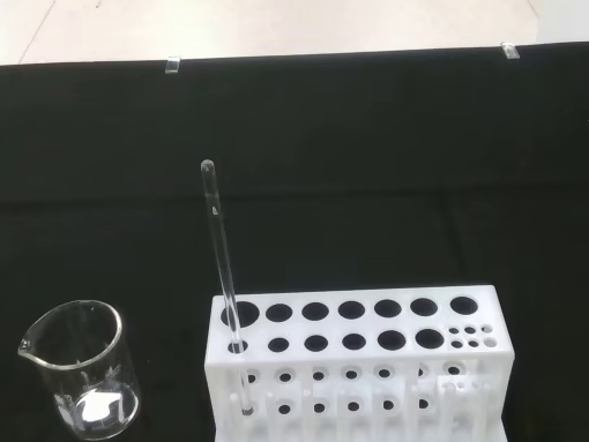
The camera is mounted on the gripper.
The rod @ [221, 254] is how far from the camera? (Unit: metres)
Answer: 0.475m
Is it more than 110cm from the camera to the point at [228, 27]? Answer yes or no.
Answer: yes
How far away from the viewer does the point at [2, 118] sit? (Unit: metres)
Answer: 0.959m
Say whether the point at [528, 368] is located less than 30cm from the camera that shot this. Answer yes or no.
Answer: no
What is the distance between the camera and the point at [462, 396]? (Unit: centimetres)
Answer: 53.8cm
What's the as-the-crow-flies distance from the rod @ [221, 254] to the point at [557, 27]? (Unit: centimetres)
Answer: 157.2cm
